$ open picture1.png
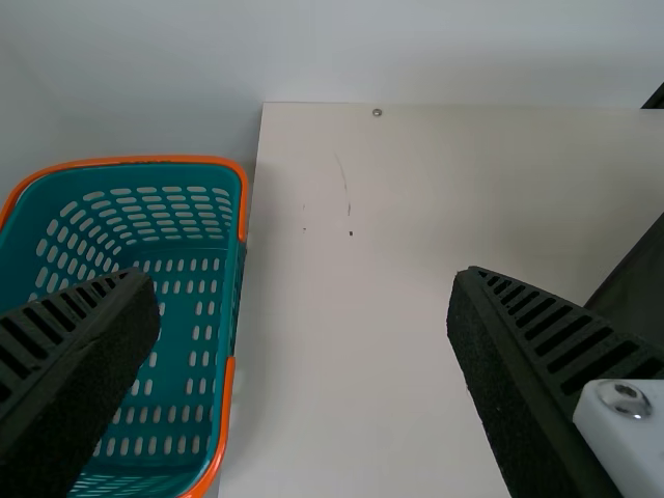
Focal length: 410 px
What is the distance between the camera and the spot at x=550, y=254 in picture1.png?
0.489 m
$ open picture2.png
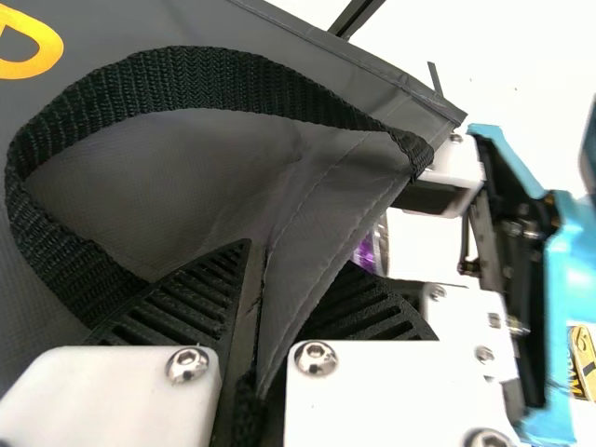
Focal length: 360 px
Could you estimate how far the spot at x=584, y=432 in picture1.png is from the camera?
0.064 m
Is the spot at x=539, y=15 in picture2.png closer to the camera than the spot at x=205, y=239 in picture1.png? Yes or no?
yes
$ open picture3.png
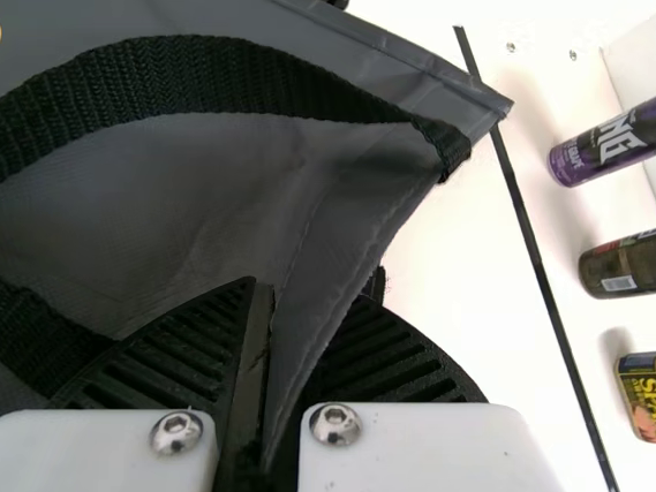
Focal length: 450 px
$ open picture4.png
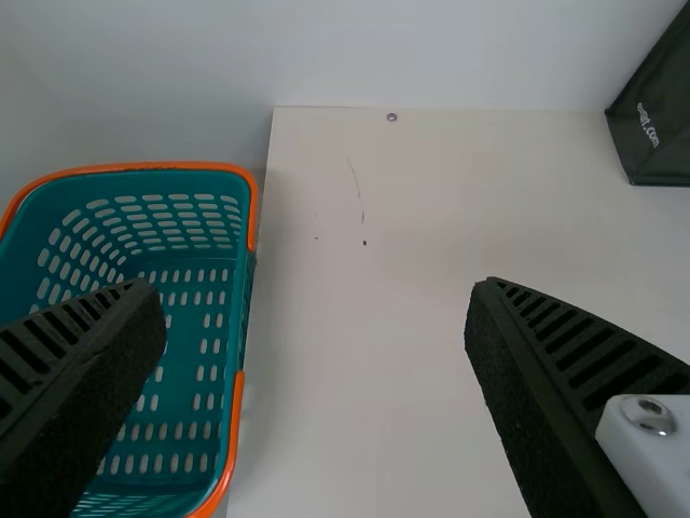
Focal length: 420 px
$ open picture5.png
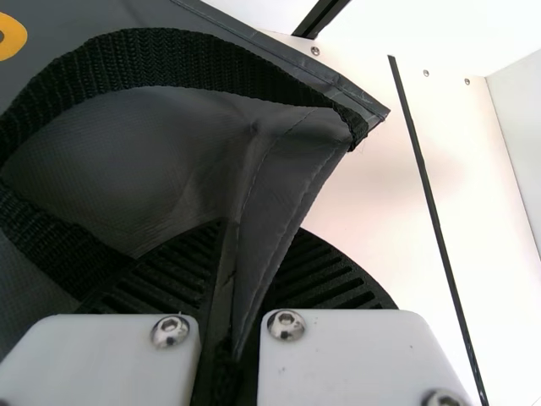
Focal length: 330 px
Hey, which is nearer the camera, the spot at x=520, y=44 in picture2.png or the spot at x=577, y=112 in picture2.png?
the spot at x=520, y=44 in picture2.png
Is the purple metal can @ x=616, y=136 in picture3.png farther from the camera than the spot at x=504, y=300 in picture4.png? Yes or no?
yes
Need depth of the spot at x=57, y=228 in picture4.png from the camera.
0.481 m
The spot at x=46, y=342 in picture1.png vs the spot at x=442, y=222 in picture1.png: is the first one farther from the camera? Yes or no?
no
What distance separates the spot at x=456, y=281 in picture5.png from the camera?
0.500 m
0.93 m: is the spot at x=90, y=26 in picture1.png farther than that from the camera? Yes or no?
no
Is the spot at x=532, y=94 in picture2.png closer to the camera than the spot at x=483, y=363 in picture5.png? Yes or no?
no
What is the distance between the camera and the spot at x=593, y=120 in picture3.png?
0.636 m
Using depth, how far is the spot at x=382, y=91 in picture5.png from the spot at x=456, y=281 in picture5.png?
0.314 m
